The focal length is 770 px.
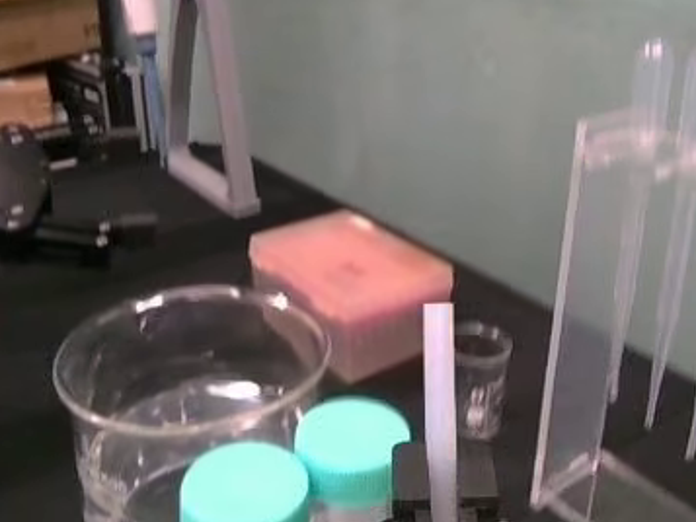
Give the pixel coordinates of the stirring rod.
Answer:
[437, 386]

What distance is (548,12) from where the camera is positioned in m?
0.79

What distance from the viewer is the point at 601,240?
0.31 metres

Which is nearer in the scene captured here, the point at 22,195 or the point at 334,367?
the point at 22,195

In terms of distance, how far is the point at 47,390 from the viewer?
0.45 metres

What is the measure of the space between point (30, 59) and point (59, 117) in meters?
0.16

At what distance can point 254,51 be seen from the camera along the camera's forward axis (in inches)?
52.08

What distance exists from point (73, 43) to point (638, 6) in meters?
1.44

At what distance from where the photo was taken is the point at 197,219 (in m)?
0.67

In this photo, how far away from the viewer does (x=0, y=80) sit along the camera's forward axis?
1741 millimetres

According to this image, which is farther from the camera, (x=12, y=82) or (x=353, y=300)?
(x=12, y=82)

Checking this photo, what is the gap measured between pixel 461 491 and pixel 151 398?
176 millimetres

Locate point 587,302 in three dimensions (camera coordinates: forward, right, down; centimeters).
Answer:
(32.7, 10.3, 1.8)

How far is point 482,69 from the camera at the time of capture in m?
0.89

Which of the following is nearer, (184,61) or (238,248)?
(238,248)

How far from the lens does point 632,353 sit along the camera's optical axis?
491 mm

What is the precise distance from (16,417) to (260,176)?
1.292 ft

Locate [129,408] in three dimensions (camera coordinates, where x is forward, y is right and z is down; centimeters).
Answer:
(29.6, -8.1, 5.4)
